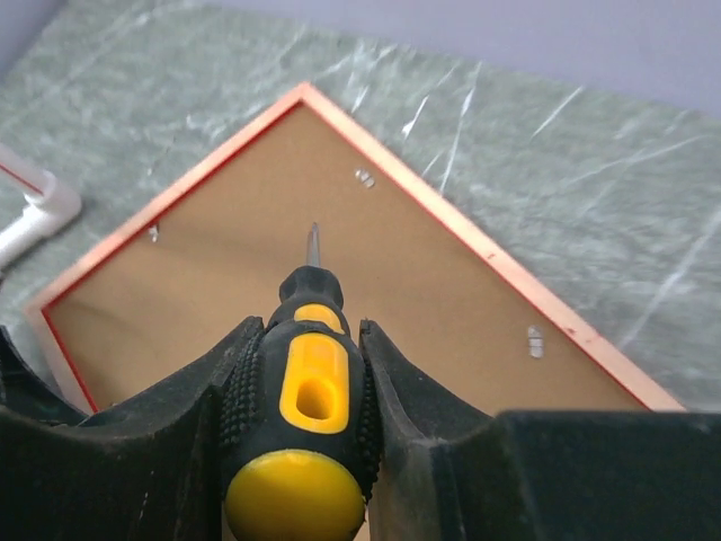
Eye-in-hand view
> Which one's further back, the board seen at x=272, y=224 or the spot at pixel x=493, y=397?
board seen at x=272, y=224
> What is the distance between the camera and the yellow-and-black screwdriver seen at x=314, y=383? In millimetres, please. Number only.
96
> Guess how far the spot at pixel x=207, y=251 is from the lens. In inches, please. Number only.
16.5
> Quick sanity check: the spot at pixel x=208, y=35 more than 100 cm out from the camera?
Nope
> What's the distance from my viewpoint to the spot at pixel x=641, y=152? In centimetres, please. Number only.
40.4
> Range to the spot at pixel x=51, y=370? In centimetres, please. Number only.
41.1
